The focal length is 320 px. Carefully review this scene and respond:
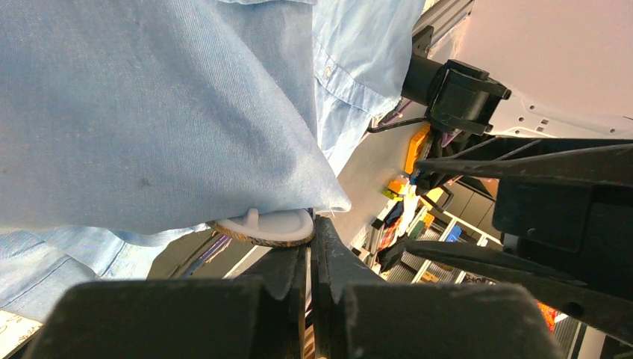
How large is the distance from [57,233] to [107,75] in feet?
0.396

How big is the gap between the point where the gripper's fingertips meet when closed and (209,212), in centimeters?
5.0

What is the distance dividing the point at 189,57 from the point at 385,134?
517 millimetres

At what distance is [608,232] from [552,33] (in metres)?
0.615

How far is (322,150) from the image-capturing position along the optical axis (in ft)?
1.316

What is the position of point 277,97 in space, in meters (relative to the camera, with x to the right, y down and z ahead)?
(-0.017, -0.035, 0.130)

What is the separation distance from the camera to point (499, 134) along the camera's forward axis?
0.437m

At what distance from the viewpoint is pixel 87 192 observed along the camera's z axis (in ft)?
0.342

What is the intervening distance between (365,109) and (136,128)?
0.336 metres

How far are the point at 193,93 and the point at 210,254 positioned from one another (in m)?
0.255

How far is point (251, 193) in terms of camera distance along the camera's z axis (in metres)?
0.119

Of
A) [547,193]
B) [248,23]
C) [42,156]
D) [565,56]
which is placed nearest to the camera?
[42,156]

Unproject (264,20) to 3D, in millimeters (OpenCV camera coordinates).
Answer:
(-26, -80, 158)

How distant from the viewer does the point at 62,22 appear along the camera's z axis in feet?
0.332

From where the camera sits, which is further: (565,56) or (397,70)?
(565,56)

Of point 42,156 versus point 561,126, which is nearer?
point 42,156

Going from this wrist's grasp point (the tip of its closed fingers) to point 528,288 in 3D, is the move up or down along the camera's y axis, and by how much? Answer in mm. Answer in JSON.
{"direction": "down", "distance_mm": 33}

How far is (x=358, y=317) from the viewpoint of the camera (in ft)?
0.101

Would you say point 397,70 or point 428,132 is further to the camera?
point 428,132

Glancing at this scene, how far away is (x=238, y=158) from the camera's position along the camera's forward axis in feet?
0.388

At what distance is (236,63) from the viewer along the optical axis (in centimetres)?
11.8

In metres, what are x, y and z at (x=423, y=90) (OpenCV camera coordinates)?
(0.149, -0.131, 0.451)

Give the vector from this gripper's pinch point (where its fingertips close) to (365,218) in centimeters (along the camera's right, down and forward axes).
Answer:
(11.7, 6.6, 63.0)

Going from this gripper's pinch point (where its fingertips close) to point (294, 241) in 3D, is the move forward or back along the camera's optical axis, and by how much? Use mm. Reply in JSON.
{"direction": "back", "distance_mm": 44}

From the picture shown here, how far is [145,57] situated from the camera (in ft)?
0.357

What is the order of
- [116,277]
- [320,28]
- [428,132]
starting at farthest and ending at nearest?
[428,132] > [320,28] > [116,277]

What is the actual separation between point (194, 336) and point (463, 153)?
19.4 cm
